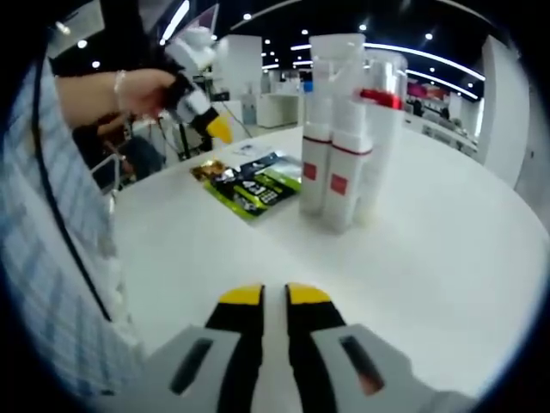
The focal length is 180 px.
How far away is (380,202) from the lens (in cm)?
20.6

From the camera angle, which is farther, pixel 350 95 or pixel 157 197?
pixel 157 197

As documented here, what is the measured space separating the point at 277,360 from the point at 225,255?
0.328 feet

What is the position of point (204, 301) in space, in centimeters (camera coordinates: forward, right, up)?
(11.6, -5.4, -7.4)

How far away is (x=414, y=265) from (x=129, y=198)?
16.17 inches

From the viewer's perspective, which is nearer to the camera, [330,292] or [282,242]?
[330,292]

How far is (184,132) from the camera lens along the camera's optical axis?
1.37m

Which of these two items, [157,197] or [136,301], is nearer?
[136,301]

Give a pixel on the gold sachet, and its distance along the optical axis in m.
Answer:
(206, 170), 0.285 m

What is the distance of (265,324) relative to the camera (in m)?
0.10

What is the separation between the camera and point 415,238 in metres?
0.15

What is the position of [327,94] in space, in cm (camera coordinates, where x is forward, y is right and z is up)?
(13.9, 4.8, 10.3)

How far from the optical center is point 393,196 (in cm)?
21.6

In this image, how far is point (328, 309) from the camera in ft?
0.27

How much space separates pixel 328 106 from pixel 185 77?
19.3 centimetres

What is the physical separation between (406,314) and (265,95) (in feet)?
11.48

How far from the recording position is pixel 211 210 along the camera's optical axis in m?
0.20

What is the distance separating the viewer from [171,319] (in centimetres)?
10.0
